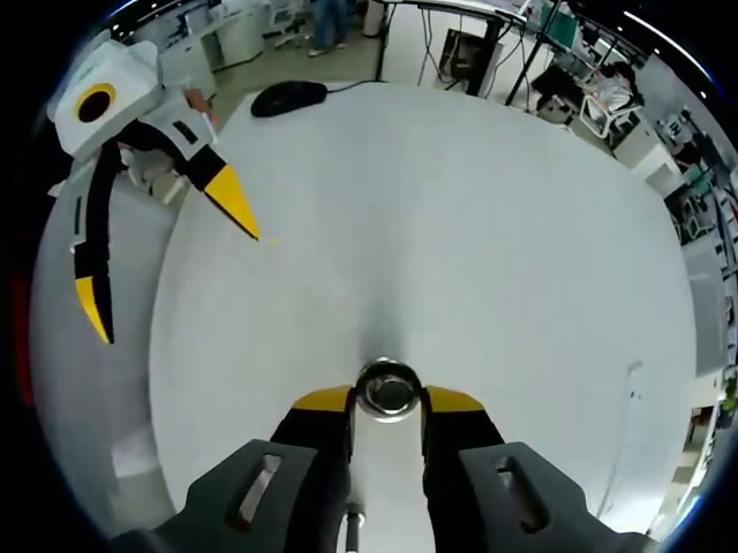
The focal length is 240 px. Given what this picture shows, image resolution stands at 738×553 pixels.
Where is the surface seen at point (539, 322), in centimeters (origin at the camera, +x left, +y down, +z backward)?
(-14.8, 3.8, -19.0)

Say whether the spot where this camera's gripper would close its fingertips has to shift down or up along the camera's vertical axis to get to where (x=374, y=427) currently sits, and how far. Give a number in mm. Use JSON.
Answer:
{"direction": "down", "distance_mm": 47}

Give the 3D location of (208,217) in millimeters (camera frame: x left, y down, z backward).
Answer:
(180, -67, -204)

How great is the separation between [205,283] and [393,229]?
0.180 meters

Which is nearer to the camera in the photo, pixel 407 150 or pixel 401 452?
pixel 401 452

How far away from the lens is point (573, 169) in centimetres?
26.7

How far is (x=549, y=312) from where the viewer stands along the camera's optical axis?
19.3 centimetres

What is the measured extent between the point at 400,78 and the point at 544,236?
5.830 ft

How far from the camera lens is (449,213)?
0.712 ft

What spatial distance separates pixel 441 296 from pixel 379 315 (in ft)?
0.169

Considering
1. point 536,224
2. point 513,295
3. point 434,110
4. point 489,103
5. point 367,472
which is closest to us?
point 367,472

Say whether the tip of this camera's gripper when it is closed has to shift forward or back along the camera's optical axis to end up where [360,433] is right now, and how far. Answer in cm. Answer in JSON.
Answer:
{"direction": "forward", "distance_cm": 3.1}

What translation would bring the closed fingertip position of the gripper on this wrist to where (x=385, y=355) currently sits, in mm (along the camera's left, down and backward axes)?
(-1, -7, -51)

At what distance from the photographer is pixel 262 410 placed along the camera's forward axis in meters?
0.156

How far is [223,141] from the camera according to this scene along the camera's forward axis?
0.241m

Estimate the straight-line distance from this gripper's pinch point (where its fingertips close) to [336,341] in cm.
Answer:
6.5

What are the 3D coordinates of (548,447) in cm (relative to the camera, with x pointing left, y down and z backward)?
(-16.3, 16.1, -15.1)

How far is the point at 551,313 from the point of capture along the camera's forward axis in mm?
193

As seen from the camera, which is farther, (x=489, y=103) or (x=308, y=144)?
(x=489, y=103)

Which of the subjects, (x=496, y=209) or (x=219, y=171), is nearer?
(x=219, y=171)

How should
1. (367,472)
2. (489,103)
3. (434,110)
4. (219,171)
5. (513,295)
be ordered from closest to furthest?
(219,171)
(367,472)
(513,295)
(434,110)
(489,103)

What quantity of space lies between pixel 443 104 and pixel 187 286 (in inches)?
15.63

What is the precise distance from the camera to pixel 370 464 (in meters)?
0.148

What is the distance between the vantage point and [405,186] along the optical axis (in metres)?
0.224

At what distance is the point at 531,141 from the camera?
0.274 meters

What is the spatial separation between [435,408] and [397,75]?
1.928 m

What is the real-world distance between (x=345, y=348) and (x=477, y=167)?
0.772ft
